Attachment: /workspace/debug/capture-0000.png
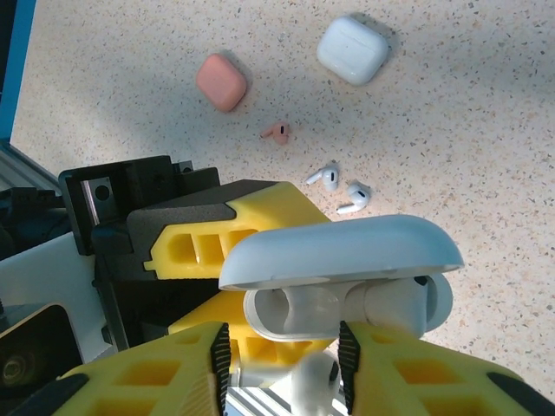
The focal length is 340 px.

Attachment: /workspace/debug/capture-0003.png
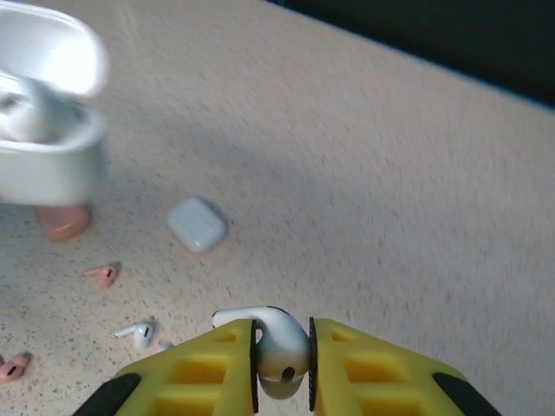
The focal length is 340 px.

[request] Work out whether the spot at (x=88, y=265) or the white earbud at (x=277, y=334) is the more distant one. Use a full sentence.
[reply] Of the two, the spot at (x=88, y=265) and the white earbud at (x=277, y=334), the farther is the spot at (x=88, y=265).
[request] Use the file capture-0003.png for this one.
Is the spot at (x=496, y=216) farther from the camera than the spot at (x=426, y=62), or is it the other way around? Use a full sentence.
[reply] Of the two, the spot at (x=496, y=216) and the spot at (x=426, y=62), the farther is the spot at (x=426, y=62).
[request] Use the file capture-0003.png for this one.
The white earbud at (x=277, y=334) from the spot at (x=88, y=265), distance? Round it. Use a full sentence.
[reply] The spot at (x=88, y=265) lies at a distance from the white earbud at (x=277, y=334) of about 31cm.
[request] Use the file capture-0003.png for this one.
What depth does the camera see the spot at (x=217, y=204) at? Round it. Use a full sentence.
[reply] Seen from the camera, the spot at (x=217, y=204) lies at a depth of 37cm.
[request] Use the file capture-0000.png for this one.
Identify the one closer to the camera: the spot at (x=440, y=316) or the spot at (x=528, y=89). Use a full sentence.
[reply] Of the spot at (x=440, y=316) and the spot at (x=528, y=89), the camera is closer to the spot at (x=440, y=316).
